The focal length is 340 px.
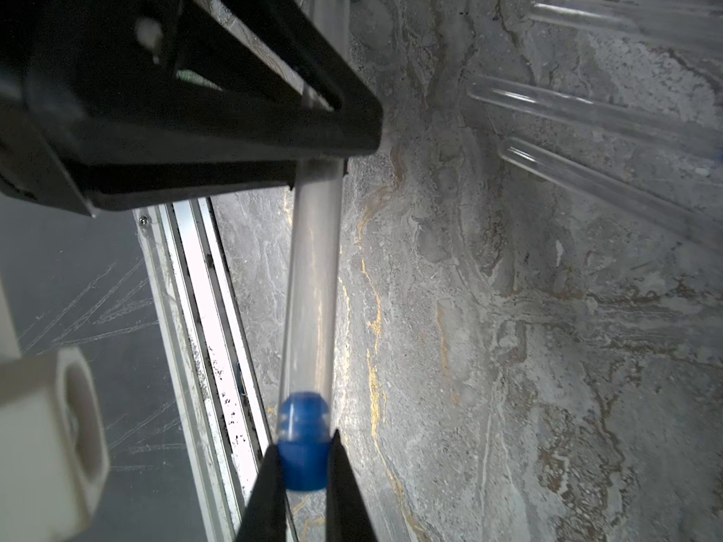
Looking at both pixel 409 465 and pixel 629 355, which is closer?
pixel 629 355

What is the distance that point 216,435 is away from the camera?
0.940ft

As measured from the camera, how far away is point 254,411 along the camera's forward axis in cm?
27.9

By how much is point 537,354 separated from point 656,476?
8.3 cm

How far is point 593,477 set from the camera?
22.5 centimetres

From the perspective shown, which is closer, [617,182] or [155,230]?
[617,182]

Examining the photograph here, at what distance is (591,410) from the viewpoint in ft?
0.744

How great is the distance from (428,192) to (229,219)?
0.170m

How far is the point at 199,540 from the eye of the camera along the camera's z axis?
286 millimetres

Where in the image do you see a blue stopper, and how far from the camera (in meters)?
(303,471), 0.084 meters

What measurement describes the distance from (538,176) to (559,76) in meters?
0.060

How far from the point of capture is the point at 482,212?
24.3 centimetres

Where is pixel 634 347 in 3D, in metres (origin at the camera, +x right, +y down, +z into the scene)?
(0.156, 0.042, 0.223)

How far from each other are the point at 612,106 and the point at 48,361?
28.7 cm

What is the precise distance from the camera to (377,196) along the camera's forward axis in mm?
260

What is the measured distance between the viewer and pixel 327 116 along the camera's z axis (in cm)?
9.5

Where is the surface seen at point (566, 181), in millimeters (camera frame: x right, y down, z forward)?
(125, -52, 231)
